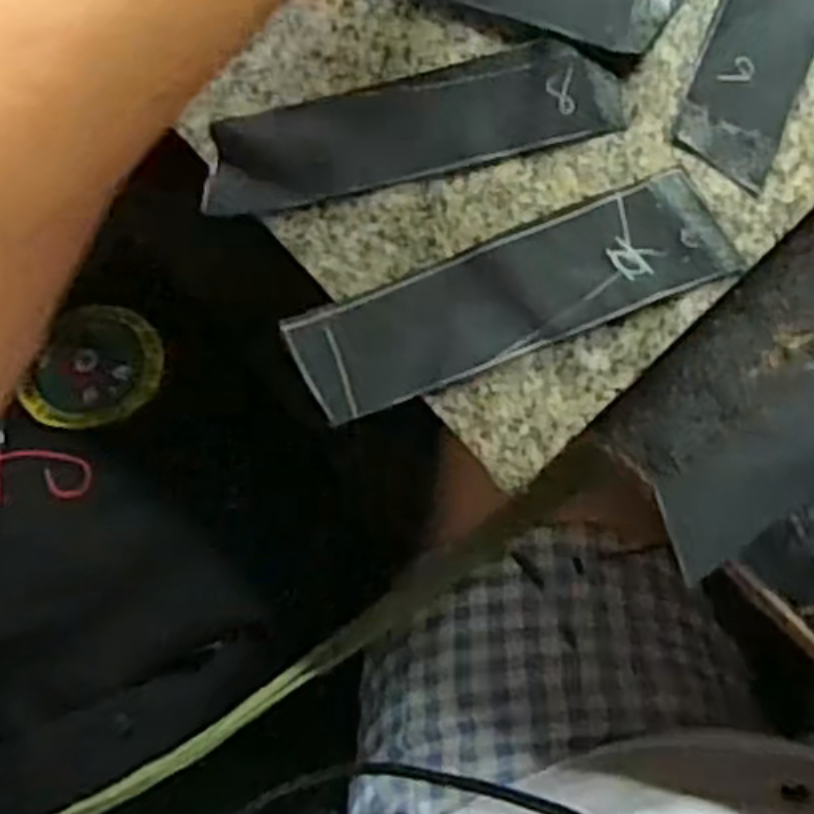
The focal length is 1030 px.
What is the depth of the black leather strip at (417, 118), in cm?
28.6
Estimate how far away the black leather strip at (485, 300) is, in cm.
28.1
